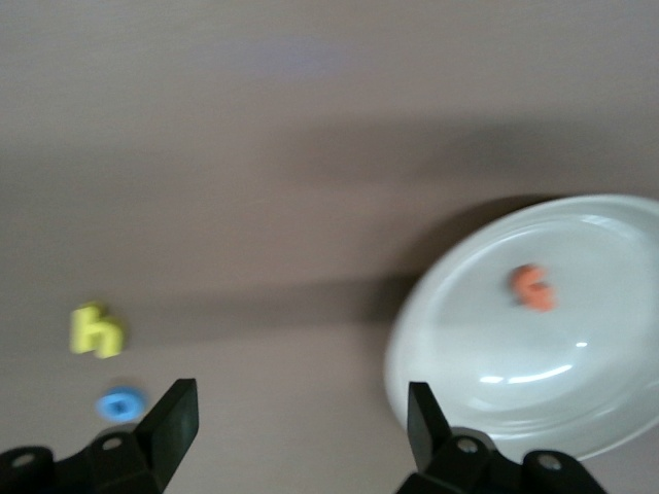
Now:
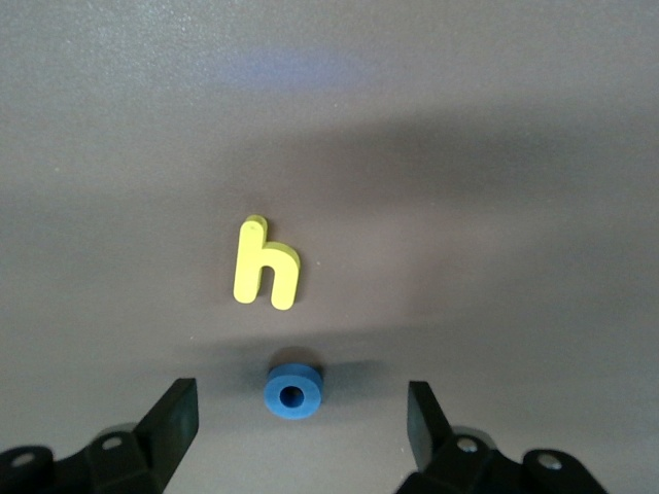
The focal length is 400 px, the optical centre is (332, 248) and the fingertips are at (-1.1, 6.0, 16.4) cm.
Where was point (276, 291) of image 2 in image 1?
[105, 346]
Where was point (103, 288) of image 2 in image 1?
out of view
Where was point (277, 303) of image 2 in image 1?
[104, 353]
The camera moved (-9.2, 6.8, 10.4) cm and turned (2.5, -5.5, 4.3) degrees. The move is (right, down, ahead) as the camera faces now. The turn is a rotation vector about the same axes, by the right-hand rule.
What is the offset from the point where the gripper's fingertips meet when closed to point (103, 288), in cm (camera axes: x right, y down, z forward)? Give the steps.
In image 1: out of view, so can't triangulate
Depth ≈ 16.0 cm
Right of the camera = (x − centre x) × depth / focal length = (103 − 332) × 16.0 / 400 = -9.2 cm
Down from the camera = (y − centre y) × depth / focal length = (288 − 248) × 16.0 / 400 = 1.6 cm
Offset = (right, down, depth) − fingertips = (-9.2, 1.6, 16.0) − (-1.1, 6.0, 16.4) = (-8.1, -4.4, -0.4) cm
Is that point where the fingertips would close? no
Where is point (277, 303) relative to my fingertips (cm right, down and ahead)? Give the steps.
In image 1: (104, 353)
Lens distortion: small
With the camera's turn undone = (104, 353) rotated by (-2.5, 5.5, -4.3) degrees = (158, 381)
Shift in x = 158 − 277 = -119 px
Pixels from centre = 158 − 332 = -174 px
Depth = (focal length × move right − pixels from centre × move ahead) / shift = (400 × (-9.2) − (-174) × 10.4) / (-119) = (-3680 − (-1809.6)) / (-119) = -1870.4 / (-119) = 15.7 cm
Right of the camera = (x − centre x) × depth / focal length = (277 − 332) × 15.7 / 400 = -2.2 cm
Down from the camera = (y − centre y) × depth / focal length = (303 − 248) × 15.7 / 400 = 2.2 cm
Offset = (right, down, depth) − fingertips = (-2.2, 2.2, 15.7) − (-1.1, 6.0, 16.4) = (-1.1, -3.8, -0.7) cm
Is that point where the fingertips would close? no
